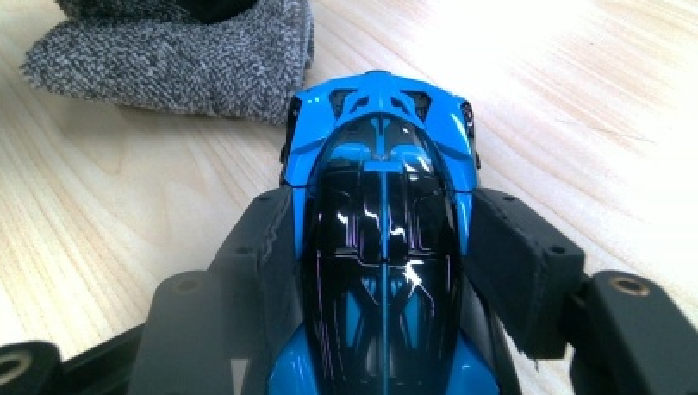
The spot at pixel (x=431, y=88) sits 13.5 cm from the camera.
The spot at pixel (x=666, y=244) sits 13.2 cm from the camera.
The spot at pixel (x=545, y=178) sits 14.7 cm from the camera.
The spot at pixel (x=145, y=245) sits 13.4 cm from the camera.
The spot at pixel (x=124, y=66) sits 13.4 cm from the camera.
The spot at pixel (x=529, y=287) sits 6.9 cm from the camera.
